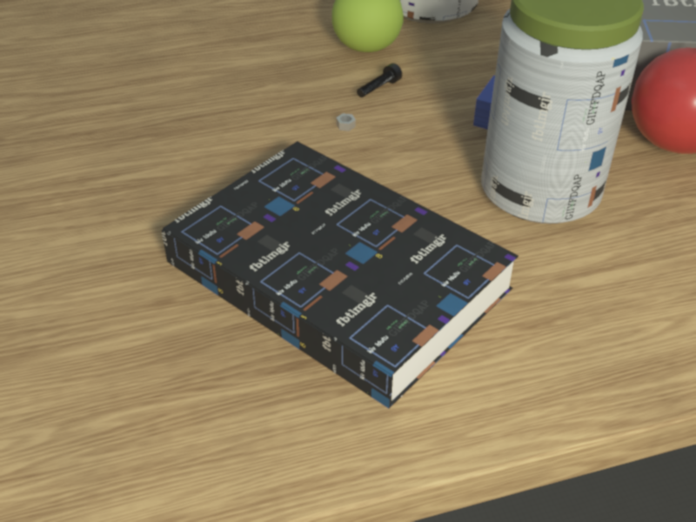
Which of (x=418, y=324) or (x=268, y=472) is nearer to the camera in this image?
(x=268, y=472)

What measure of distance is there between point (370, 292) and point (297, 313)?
0.145 feet

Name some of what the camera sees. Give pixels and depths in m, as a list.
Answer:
- book (342, 268): 0.534 m
- bolt (387, 76): 0.725 m

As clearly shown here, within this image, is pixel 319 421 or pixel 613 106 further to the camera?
pixel 613 106

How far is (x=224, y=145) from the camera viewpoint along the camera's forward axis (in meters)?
0.671

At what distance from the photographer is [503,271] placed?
1.778ft

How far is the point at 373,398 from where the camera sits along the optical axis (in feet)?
1.633

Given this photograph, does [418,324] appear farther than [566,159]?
No

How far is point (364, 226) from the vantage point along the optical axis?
56.2 centimetres

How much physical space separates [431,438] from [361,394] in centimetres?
4.6

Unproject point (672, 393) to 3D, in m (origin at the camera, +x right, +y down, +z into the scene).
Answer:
(0.179, 0.073, 0.503)

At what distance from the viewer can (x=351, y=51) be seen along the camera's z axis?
77.3cm

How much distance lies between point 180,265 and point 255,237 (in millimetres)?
53

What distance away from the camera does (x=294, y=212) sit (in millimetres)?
572

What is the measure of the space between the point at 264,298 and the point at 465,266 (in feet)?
0.390

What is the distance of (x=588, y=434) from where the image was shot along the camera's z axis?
482mm

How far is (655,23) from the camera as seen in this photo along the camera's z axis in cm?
68.7

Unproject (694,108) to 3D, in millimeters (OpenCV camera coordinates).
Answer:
(236, -104, 620)
